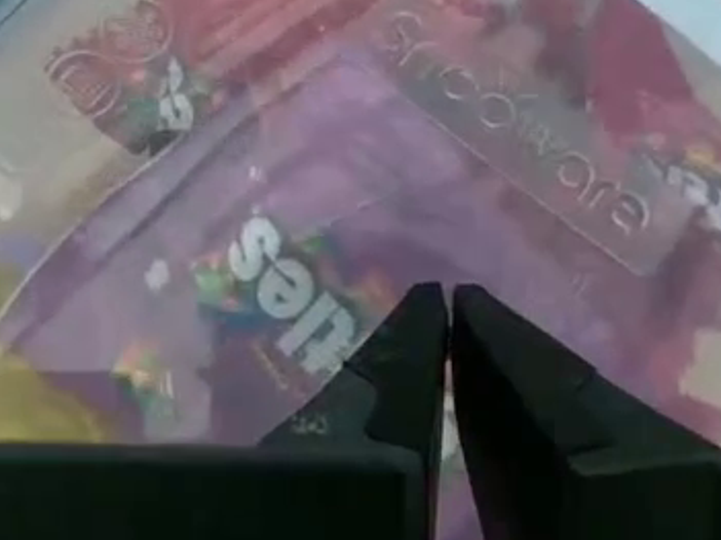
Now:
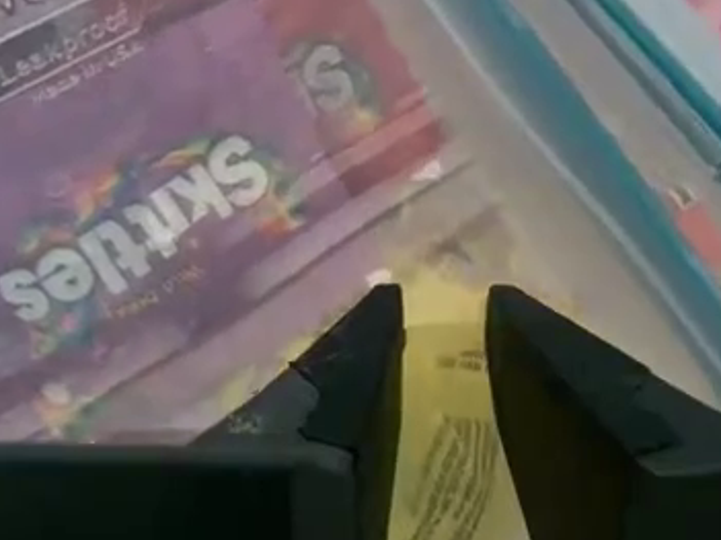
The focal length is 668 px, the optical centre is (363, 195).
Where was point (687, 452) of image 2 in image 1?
on the gripper
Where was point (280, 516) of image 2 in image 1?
on the gripper
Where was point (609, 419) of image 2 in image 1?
on the gripper
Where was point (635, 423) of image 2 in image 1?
on the gripper
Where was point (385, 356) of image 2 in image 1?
on the gripper
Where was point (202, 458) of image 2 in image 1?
on the gripper
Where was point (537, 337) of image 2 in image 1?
on the gripper
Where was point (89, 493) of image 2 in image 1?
on the gripper
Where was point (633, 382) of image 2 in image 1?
on the gripper
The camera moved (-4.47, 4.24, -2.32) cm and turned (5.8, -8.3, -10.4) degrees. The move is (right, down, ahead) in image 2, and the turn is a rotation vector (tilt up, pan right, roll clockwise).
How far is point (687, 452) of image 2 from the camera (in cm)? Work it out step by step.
Same point in image 1: it moves with the camera, so can't triangulate
Depth by eye ≈ 5.5 cm
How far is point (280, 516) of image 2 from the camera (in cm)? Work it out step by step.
Same point in image 1: it moves with the camera, so can't triangulate
Depth by eye ≈ 3.9 cm
